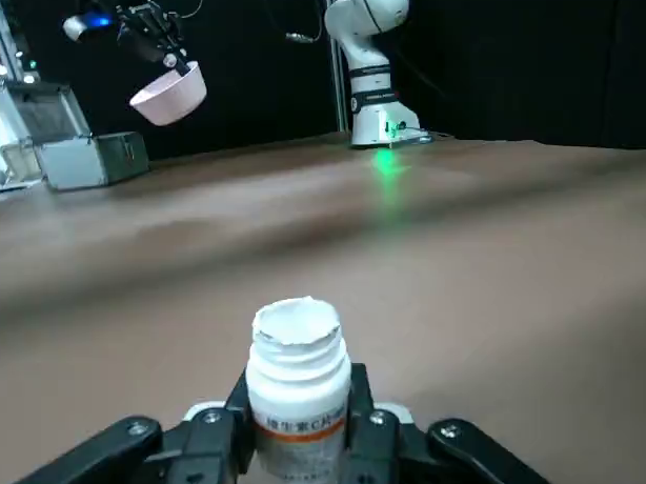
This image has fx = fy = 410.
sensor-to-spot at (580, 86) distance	75 centimetres.
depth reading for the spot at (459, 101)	106 centimetres.
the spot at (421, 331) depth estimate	25 centimetres.
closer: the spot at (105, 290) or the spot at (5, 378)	The spot at (5, 378).
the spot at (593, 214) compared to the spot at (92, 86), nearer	The spot at (593, 214).
